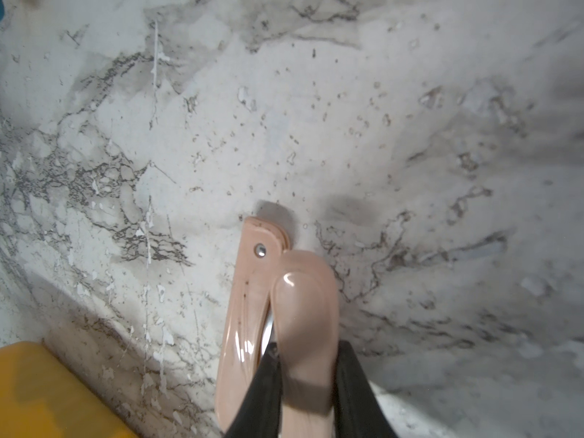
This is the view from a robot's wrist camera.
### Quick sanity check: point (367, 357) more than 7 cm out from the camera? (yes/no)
yes

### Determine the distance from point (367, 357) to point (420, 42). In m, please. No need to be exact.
roughly 0.10 m

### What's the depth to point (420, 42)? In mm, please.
roughly 77 mm

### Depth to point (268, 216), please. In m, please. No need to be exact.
roughly 0.11 m

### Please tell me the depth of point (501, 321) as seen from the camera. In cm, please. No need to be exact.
roughly 7 cm

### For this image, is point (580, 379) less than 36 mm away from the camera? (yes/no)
no

